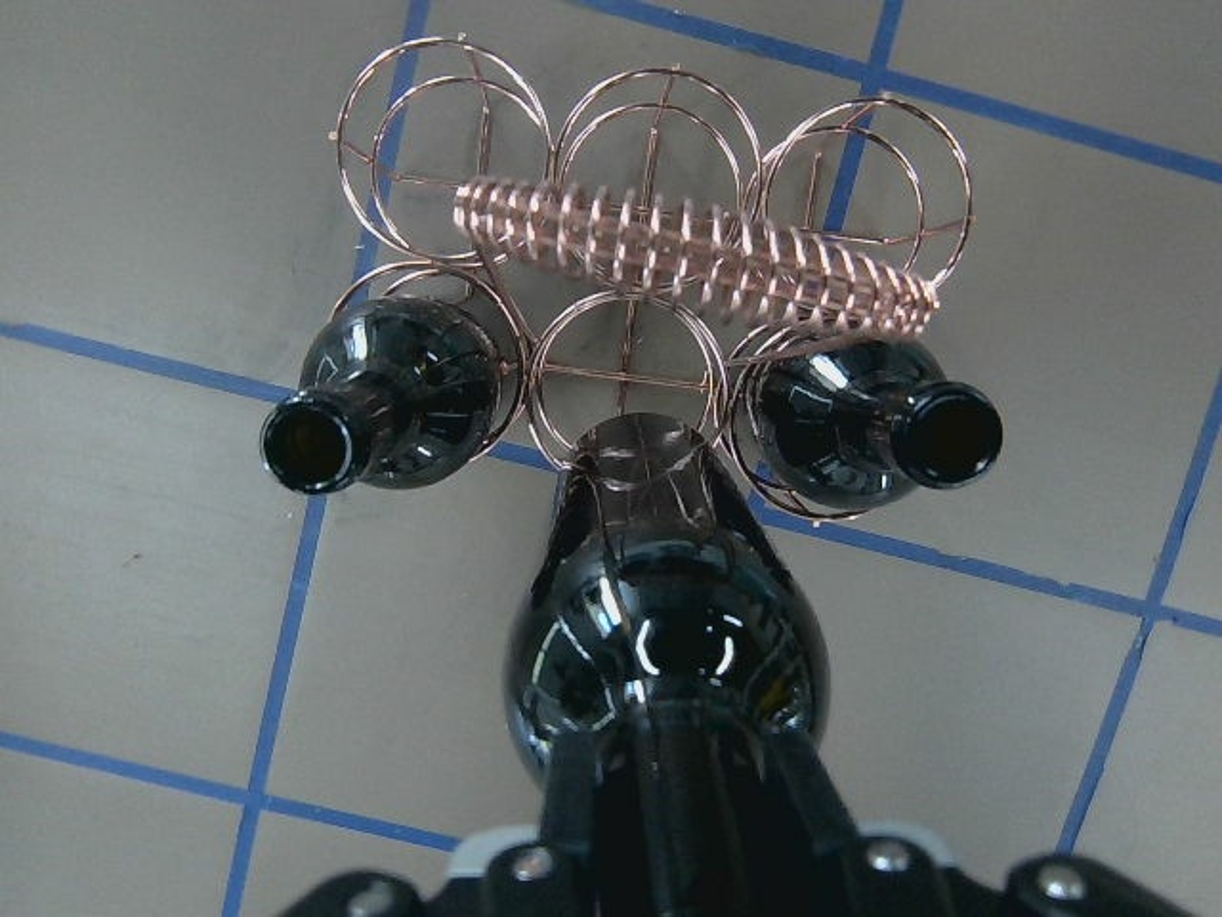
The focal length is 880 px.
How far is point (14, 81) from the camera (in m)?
0.456
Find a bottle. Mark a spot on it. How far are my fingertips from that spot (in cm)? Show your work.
Where the fingertips would meet: at (682, 784), depth ~ 16.0 cm
Bottle: at (392, 409), depth ~ 26.8 cm
Ahead = object depth - fingertip depth = 26.8 - 16.0 = 10.8 cm
Right of the fingertips ~ -8.1 cm
Down from the fingertips ~ -7.3 cm
Distance = sqrt(ahead**2 + right**2 + down**2) = sqrt(10.8**2 + (-8.1)**2 + (-7.3)**2) = 15.3 cm
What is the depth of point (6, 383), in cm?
48.1
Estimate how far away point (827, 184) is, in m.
0.467
